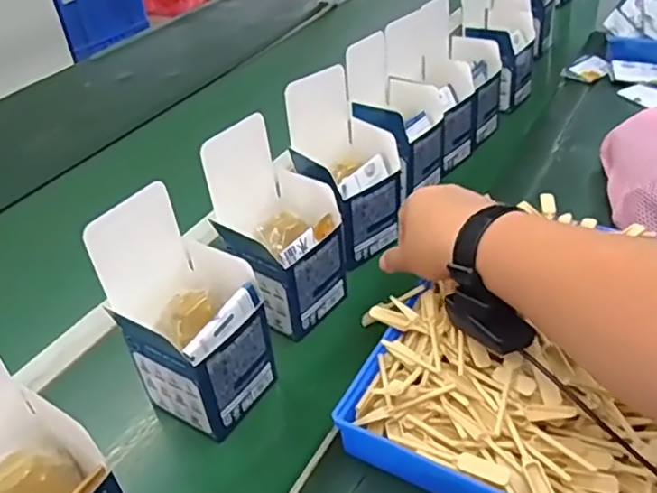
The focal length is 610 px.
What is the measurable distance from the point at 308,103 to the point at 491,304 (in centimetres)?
29.7

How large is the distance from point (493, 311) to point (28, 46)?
2241 mm

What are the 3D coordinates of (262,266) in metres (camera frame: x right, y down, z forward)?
(-0.059, 0.018, 0.541)

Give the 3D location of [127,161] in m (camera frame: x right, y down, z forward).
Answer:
(-0.298, -0.126, 0.908)

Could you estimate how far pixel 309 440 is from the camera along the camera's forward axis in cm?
53.6

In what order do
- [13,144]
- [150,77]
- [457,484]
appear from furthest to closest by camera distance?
1. [150,77]
2. [13,144]
3. [457,484]

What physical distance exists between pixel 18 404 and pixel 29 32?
84.16 inches

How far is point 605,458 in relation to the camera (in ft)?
1.362

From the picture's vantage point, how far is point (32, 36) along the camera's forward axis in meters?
2.176

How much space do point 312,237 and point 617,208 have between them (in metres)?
0.339

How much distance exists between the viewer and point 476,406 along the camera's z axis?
17.82 inches

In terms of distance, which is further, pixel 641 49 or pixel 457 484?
pixel 641 49

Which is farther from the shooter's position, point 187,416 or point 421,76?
point 421,76

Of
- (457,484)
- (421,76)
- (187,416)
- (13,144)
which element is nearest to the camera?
(457,484)

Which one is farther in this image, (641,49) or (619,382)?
(641,49)

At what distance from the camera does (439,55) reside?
847mm

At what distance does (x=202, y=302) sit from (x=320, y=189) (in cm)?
15.5

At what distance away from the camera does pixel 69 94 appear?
3.471ft

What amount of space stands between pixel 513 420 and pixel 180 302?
26.8cm

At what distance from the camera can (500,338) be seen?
0.429 m

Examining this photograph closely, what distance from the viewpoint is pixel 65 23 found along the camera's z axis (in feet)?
7.390

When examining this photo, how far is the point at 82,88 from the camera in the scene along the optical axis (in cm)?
108.3

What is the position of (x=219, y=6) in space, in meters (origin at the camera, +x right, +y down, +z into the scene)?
(-0.244, -0.538, 1.375)
